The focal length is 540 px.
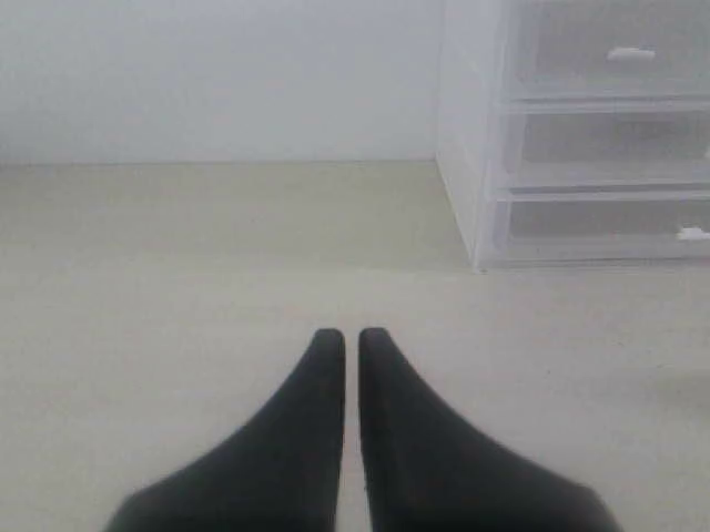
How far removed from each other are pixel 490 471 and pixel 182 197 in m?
0.592

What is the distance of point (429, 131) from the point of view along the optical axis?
670 millimetres

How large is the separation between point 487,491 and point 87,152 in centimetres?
73.3

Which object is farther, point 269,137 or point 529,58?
point 269,137

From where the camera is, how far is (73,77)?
638 mm

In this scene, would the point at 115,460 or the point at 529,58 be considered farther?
the point at 529,58

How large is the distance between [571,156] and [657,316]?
13.9 centimetres

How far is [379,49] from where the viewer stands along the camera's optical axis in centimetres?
61.9

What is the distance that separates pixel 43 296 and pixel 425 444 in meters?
0.471

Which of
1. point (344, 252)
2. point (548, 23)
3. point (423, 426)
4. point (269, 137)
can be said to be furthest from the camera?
point (269, 137)

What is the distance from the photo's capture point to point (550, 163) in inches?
17.37

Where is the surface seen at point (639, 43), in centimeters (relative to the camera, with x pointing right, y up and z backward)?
(20.2, 14.0, -39.0)

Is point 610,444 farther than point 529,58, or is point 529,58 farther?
point 529,58

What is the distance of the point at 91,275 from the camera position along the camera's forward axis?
0.484 metres

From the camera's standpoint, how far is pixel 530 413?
34.3 cm

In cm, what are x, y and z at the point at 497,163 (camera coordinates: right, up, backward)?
(11.5, 6.2, -43.4)

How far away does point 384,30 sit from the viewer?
23.95 inches

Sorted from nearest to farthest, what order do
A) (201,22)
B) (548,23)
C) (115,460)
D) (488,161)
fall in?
(115,460) < (548,23) < (488,161) < (201,22)

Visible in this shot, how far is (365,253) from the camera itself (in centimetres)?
50.5

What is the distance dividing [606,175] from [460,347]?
0.610 feet

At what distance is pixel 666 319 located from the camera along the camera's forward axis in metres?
0.418

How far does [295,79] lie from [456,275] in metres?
0.316

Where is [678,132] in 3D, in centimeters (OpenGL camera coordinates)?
(25.0, 8.4, -42.4)
